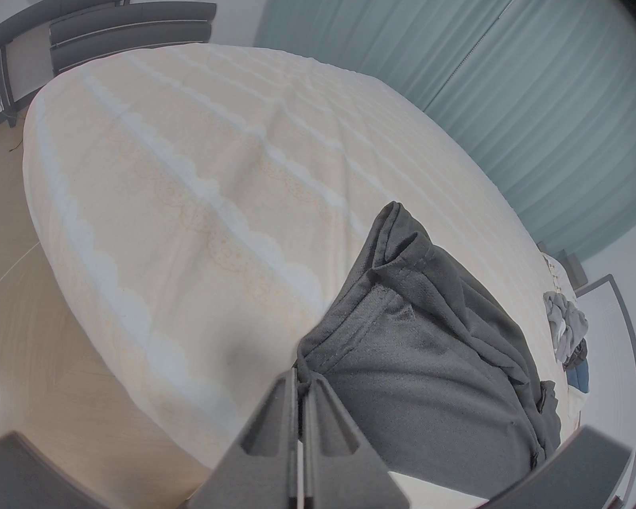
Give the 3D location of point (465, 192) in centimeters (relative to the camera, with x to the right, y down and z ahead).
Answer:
(32.9, -14.1, 40.2)

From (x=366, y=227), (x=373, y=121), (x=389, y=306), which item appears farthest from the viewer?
(x=373, y=121)

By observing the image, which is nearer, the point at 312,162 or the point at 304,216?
the point at 304,216

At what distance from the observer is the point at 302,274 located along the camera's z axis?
118mm

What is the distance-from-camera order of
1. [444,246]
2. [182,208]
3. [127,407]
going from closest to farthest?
[127,407], [182,208], [444,246]

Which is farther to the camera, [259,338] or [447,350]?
[447,350]

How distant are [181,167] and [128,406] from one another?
0.141 m

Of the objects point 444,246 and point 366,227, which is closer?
point 366,227

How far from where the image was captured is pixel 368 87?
603mm

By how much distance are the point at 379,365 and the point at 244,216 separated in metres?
0.121

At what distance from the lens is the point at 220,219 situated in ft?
0.364

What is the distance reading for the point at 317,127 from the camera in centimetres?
22.6

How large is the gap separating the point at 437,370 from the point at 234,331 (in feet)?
0.453

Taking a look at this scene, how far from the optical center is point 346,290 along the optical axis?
0.412ft

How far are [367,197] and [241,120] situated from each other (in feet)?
0.464

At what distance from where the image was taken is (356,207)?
0.582 feet

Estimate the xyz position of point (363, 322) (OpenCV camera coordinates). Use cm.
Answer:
(2.7, 4.0, 11.7)

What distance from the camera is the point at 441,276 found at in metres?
0.152

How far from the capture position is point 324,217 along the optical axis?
15.1 cm

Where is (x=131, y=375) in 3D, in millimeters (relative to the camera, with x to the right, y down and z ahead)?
(-84, 54, 61)

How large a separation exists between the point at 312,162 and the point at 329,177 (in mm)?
22

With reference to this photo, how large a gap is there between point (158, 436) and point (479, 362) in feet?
0.787

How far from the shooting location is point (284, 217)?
5.30 inches
